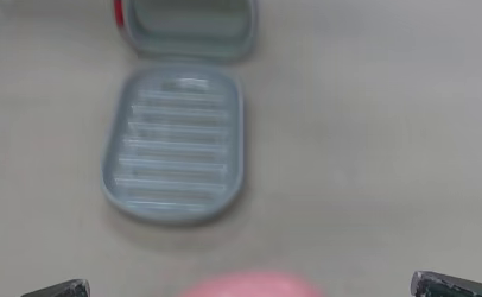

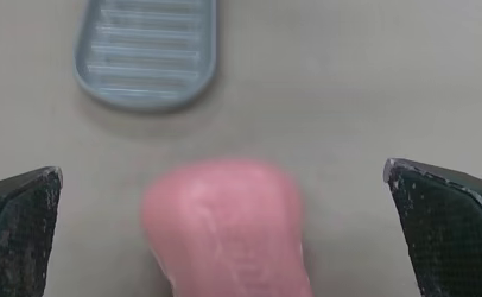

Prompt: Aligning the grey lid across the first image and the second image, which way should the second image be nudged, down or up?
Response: down

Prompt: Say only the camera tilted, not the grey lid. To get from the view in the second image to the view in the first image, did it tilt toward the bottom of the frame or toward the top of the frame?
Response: toward the top of the frame

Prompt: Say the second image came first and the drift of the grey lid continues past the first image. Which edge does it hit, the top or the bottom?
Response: the bottom

